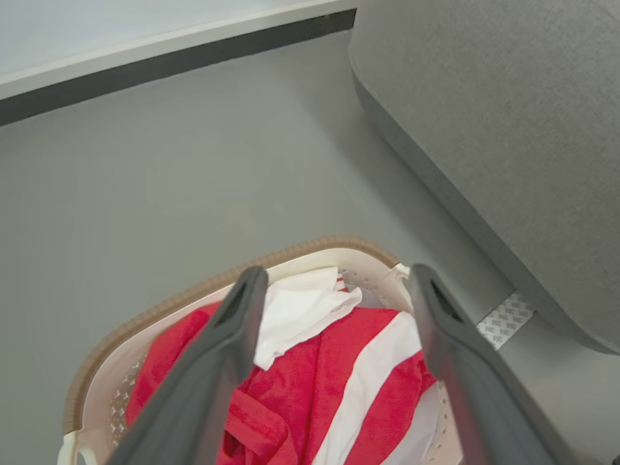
Distance, point (x=541, y=355) to the basket at (x=100, y=389)?
(1) 774 mm
(2) 519 mm
=> (2) 519 mm
Is the gap between the camera and the basket at (x=100, y=389) smaller than 400 mm?
(1) No
(2) Yes
=> (2) Yes
Please tell me the depth of point (x=305, y=271) as seen from the camera.
(1) 354 mm
(2) 637 mm
=> (1) 354 mm
Point (x=448, y=343) and point (x=428, y=83): distance?
(1) 576 mm
(2) 818 mm
(3) 405 mm
=> (3) 405 mm
